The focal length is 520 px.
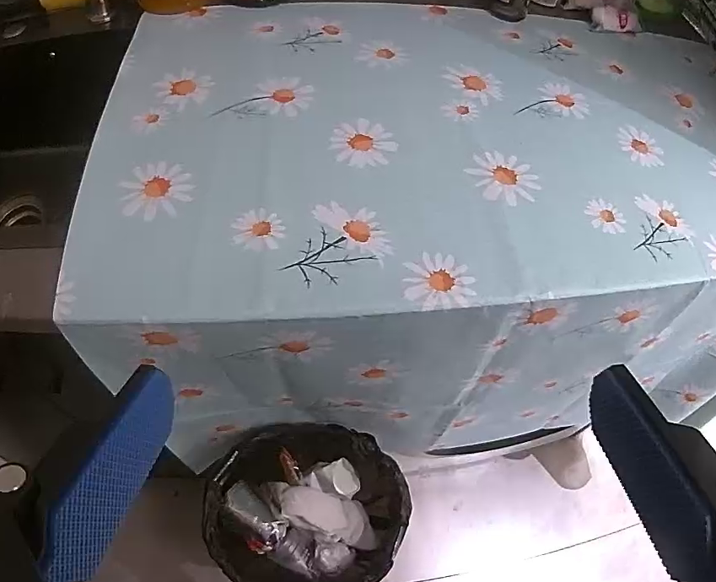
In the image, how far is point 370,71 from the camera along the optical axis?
0.51 m

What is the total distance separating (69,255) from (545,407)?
604mm

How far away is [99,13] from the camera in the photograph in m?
0.54

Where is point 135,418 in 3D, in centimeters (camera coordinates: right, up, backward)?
(-4.5, -2.7, -9.8)

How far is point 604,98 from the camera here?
530mm

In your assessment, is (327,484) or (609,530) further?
(609,530)

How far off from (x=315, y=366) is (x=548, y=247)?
8.80 inches

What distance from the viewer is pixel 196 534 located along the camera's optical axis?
1.03 m

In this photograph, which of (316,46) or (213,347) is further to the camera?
(316,46)

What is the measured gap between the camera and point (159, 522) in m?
1.04

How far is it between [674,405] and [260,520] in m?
0.66

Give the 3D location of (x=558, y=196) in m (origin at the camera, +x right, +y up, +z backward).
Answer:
(0.182, 0.083, -0.444)

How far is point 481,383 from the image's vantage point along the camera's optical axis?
54.0 cm

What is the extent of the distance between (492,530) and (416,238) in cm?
96.1

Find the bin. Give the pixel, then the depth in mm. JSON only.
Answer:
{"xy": [308, 512], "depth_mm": 630}

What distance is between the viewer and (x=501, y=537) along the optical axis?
1095mm

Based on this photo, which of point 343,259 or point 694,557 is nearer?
point 694,557

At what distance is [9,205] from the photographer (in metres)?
0.62
